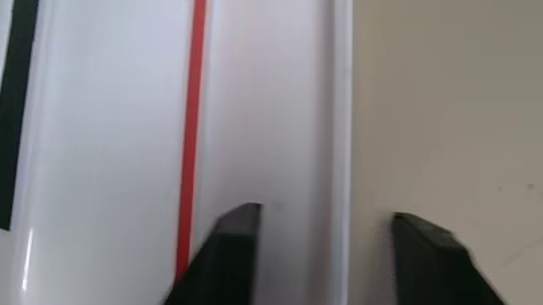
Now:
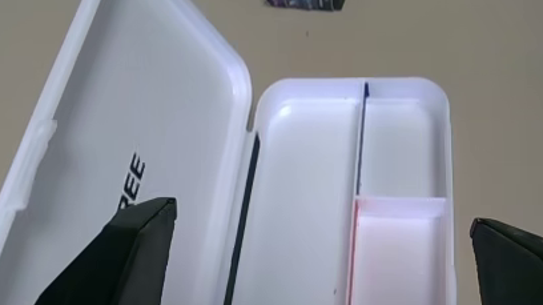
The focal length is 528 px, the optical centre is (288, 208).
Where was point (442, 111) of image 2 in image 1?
out of view
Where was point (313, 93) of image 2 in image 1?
out of view
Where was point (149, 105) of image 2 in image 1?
out of view
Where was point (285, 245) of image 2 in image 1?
out of view
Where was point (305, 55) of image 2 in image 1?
out of view
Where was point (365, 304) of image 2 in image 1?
[228, 4]
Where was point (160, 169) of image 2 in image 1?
out of view
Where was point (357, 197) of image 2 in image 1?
out of view
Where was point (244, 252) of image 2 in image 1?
out of view
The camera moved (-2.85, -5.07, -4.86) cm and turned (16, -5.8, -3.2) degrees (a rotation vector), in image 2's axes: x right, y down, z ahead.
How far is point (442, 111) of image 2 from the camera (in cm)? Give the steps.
Match in image 1: out of view, so can't triangulate
Depth ~ 23.4 cm
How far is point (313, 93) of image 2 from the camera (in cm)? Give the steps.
Match in image 1: out of view, so can't triangulate
Depth ~ 24.7 cm
